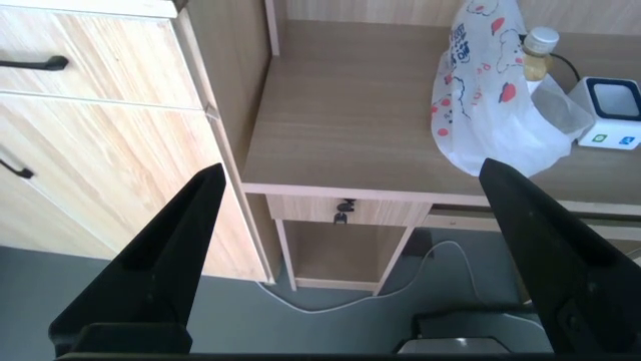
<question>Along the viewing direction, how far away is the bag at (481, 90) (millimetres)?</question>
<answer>507 millimetres</answer>
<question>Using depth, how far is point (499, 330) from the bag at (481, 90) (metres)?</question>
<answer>0.895 metres</answer>
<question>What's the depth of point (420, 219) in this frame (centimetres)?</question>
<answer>62.2 centimetres</answer>
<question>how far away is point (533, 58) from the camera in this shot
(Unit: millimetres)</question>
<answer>480 millimetres</answer>
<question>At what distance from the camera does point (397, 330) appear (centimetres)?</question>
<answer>107.0 centimetres</answer>
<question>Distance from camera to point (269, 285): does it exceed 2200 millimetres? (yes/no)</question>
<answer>no</answer>
